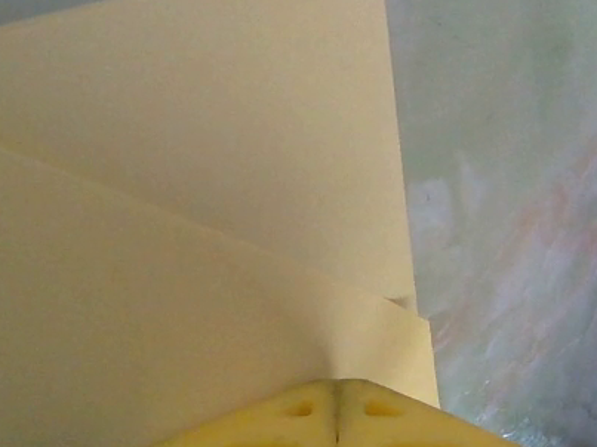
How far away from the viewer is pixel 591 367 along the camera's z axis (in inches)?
7.37

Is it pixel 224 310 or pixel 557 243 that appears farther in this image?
pixel 557 243

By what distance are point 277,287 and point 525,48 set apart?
69 mm

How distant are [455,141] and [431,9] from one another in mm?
24

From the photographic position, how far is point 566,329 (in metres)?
0.162

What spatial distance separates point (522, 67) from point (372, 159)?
0.146 ft

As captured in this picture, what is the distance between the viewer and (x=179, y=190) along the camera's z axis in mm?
66

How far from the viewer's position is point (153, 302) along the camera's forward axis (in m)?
0.068

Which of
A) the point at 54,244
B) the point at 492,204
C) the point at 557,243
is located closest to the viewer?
the point at 54,244

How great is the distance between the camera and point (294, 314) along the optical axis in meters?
0.084

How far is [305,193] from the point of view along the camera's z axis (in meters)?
0.079

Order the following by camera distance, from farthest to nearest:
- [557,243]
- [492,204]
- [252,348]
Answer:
[557,243], [492,204], [252,348]

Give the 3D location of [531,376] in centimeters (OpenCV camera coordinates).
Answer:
(6.2, 4.1, 15.3)

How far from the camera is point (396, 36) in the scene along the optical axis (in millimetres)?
83

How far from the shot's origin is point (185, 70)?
6.3 cm

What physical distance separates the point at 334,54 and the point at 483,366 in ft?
0.286

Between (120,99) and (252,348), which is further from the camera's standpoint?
(252,348)

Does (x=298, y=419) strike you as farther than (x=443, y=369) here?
No

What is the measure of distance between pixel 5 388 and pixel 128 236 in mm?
19

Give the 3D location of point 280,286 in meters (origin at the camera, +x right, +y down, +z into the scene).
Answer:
(-0.002, 0.009, 0.081)

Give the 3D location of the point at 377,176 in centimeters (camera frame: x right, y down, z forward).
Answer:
(1.2, -0.7, 8.9)

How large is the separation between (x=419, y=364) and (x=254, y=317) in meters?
0.047

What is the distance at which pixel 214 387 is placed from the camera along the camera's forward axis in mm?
77
